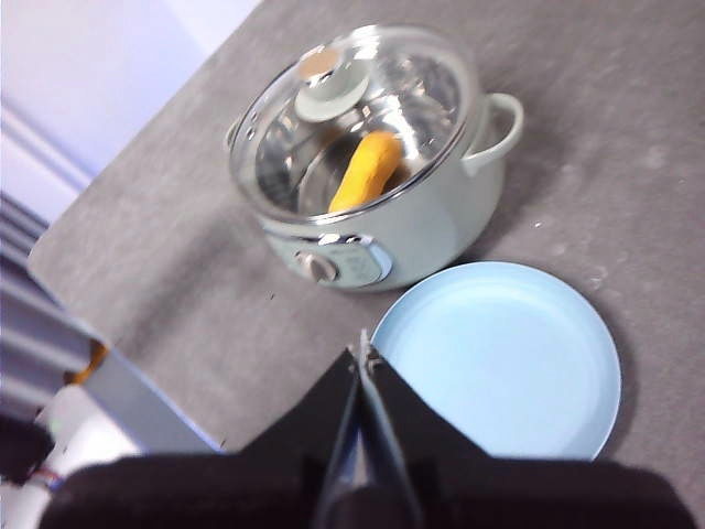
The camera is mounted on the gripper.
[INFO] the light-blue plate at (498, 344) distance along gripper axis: 25.2 centimetres.
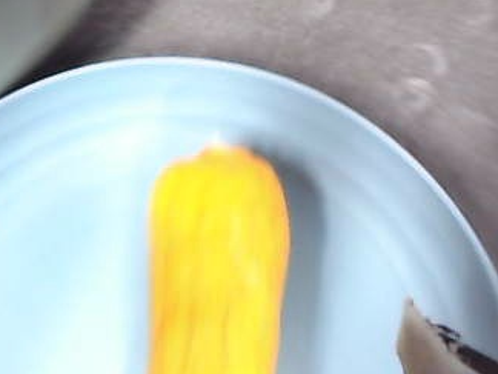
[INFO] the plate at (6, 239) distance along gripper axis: 9.4 centimetres.
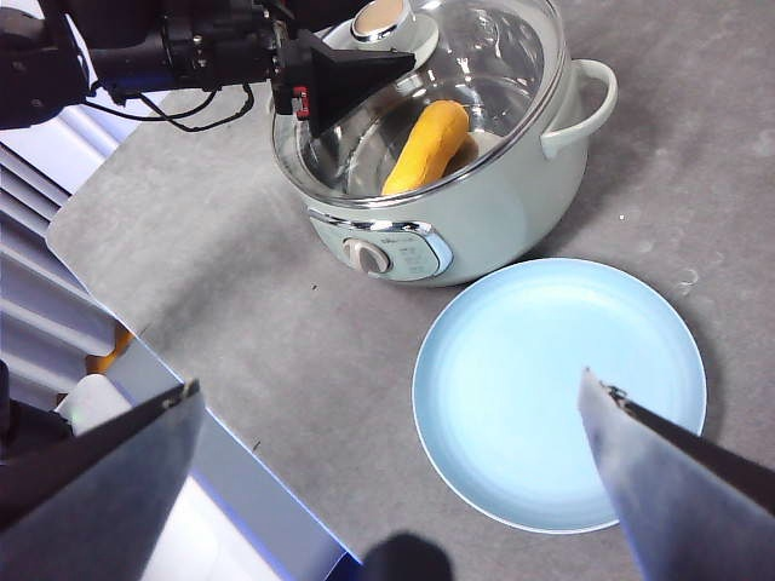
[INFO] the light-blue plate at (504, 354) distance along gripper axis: 26.6 centimetres.
